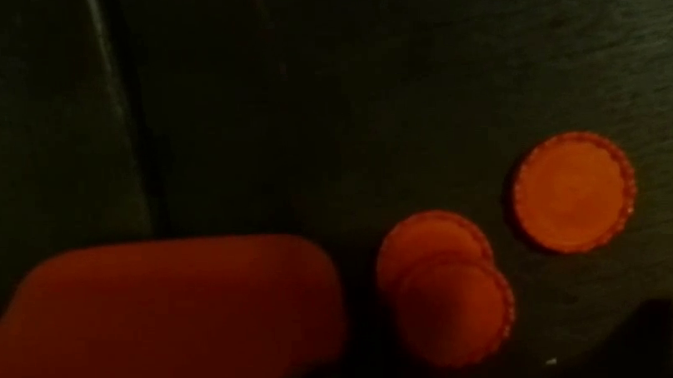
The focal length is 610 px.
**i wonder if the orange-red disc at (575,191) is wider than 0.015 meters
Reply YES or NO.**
YES

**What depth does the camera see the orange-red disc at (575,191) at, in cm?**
15.6

